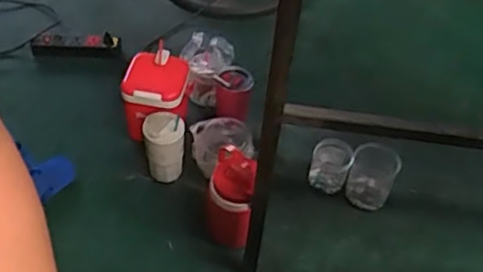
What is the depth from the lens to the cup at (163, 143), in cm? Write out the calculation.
Edge pixels: (164, 111), (164, 183)
True size parallel to the image plane ≈ 17.5 cm
Apparent size = 183 - 111 = 72 px
Focal length ≈ 630 px
Depth = focal length * true size / apparent size = 630 * 17.5 / 72 = 153.1 cm
